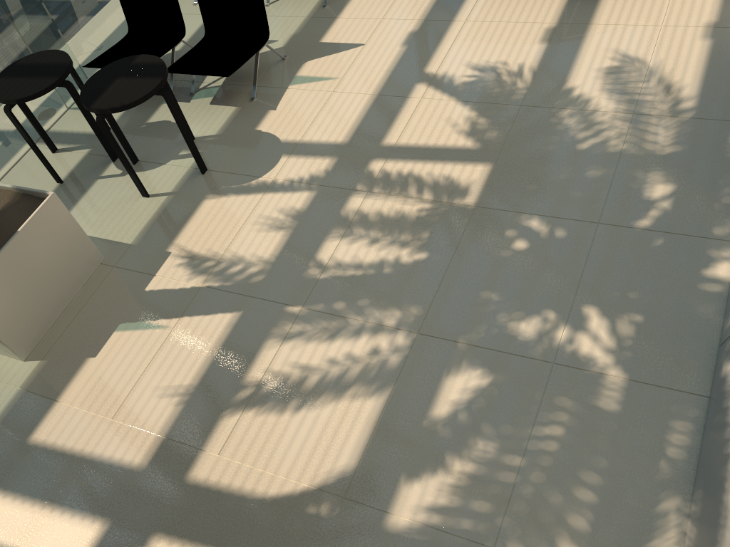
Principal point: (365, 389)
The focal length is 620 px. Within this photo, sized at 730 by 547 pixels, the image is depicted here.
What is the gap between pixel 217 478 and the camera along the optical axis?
3530 millimetres

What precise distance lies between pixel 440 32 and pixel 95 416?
14.5 feet

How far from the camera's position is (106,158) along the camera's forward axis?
217 inches

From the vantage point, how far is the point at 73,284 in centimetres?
456

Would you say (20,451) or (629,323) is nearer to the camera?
(629,323)

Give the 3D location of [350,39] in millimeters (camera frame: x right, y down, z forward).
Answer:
(-136, -3255, 5782)

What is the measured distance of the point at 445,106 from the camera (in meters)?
4.96

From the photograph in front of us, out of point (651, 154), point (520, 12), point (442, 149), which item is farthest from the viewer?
point (520, 12)

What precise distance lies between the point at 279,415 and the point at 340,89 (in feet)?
10.7

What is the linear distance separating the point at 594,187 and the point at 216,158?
9.90ft

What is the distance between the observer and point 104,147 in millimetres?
5335

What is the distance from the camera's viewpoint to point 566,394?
3.39 metres

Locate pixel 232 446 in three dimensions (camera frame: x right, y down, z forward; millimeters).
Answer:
(-776, 334, 3630)

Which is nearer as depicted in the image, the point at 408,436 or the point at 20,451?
the point at 408,436

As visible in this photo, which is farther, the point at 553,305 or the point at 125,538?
the point at 553,305

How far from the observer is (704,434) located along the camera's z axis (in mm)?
3101

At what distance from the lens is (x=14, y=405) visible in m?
4.13

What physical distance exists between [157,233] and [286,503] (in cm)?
261

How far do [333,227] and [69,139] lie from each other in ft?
10.1

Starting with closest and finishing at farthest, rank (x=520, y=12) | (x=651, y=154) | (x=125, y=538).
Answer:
1. (x=125, y=538)
2. (x=651, y=154)
3. (x=520, y=12)

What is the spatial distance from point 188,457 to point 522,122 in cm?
343

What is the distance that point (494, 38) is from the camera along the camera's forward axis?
534 centimetres

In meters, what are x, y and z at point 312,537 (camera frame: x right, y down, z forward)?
(-0.27, 0.77, 3.23)
